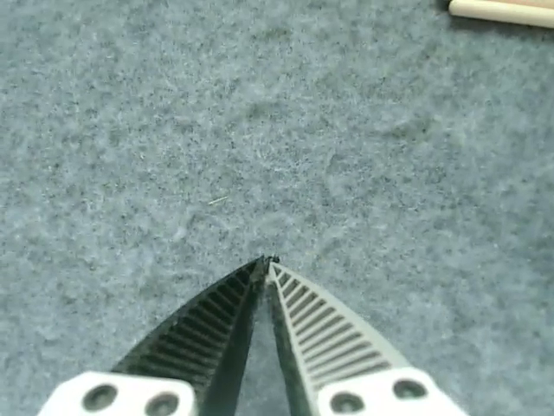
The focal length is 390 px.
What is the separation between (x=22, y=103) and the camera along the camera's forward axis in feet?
0.542

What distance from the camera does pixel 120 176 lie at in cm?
15.3

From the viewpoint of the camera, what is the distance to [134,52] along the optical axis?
0.520ft

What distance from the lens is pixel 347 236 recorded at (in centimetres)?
13.6

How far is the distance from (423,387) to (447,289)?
0.203ft

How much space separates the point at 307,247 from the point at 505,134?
0.076 meters

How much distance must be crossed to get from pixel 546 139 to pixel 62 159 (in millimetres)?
178

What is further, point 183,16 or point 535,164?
point 183,16

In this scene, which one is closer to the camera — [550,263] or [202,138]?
[550,263]

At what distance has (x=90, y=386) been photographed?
0.074 meters

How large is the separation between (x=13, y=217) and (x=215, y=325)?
113mm

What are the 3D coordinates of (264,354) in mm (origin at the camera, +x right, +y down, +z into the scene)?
(-4, 50, 133)

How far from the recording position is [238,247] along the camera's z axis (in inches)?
5.58

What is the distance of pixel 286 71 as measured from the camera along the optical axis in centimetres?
14.7

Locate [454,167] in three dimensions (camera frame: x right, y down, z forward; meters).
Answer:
(0.060, -0.014, 0.133)

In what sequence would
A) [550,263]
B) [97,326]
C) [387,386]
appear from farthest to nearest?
[97,326] → [550,263] → [387,386]

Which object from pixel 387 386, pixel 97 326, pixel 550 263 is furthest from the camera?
pixel 97 326

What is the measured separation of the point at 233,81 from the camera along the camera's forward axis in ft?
0.491

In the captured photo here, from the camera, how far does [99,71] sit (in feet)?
0.526

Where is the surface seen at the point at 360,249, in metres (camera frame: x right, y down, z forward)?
(0.029, 0.014, 0.135)

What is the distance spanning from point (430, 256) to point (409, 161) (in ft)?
0.108

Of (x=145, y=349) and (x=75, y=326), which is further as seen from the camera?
(x=75, y=326)

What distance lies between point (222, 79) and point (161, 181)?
0.046m
